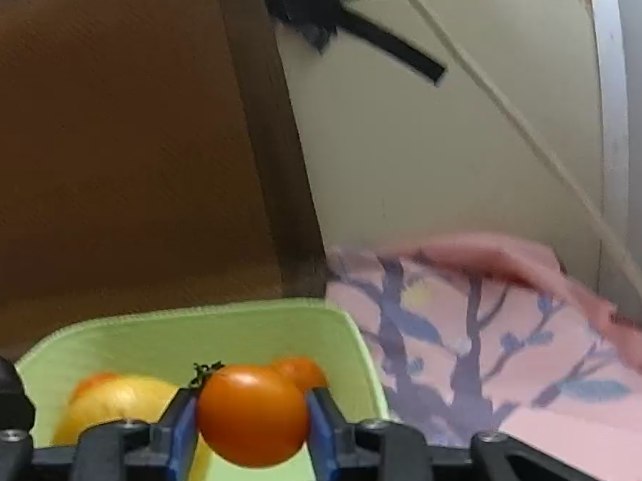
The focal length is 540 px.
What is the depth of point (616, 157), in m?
0.377
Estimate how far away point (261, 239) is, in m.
0.430
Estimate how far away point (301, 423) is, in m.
0.131
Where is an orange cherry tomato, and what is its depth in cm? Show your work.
Position in the image: (251, 415)
Endpoints: (253, 366), (253, 467)
Span in pixels = 467 - 366 = 101 px
True span ≈ 2.6 cm
Distance from the camera = focal length * true span / span in pixels = 540 * 2.6 / 101 = 13.9 cm
